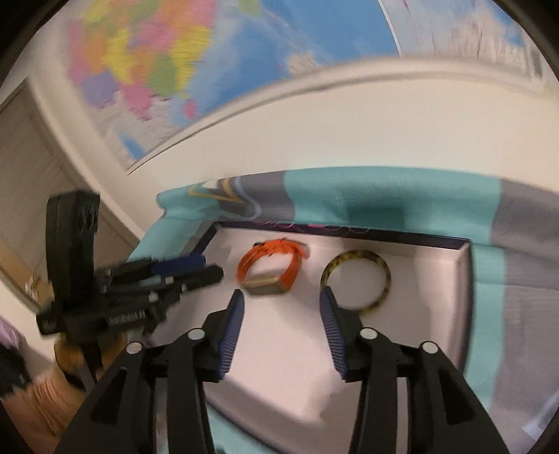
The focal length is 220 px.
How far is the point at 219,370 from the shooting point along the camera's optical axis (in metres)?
0.064

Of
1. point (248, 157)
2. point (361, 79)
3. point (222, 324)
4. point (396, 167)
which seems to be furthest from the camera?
point (248, 157)

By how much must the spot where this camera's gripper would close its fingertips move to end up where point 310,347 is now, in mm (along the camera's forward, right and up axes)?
(29, 23, -50)

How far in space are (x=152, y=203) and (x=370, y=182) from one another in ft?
2.368

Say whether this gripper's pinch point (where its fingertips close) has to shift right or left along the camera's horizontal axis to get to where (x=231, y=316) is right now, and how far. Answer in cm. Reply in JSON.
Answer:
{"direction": "left", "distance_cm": 2.4}

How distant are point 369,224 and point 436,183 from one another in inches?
3.77

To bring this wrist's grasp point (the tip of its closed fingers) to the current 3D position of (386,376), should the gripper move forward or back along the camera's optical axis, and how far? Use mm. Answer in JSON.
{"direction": "back", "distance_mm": 78}

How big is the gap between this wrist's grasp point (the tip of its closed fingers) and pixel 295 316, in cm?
6.1

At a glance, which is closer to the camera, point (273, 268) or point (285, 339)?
point (285, 339)

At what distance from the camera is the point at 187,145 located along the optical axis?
31.9 cm

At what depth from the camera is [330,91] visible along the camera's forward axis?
6.32 inches

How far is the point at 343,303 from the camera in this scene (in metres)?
0.169

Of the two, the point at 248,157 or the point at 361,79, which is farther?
the point at 248,157

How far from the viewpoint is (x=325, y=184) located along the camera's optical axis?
23.5 centimetres

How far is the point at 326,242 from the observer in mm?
204

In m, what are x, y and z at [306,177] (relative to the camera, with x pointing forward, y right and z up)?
(0.246, 0.030, 0.075)

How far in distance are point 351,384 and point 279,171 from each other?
0.250 metres

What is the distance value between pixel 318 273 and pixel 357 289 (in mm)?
42

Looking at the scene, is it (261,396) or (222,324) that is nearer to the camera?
(222,324)

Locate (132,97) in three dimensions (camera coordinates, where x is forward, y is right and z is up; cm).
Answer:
(25.9, -27.7, 26.7)

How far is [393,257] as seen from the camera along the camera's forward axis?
0.170 metres

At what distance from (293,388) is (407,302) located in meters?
0.114

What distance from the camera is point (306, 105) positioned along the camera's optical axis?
0.604 feet

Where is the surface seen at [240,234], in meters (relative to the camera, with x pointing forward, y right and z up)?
(0.274, -0.052, 0.008)

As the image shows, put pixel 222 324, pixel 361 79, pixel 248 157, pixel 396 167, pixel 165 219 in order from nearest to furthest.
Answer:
pixel 222 324, pixel 361 79, pixel 396 167, pixel 248 157, pixel 165 219

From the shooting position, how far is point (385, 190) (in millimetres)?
197

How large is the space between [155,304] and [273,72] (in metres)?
0.226
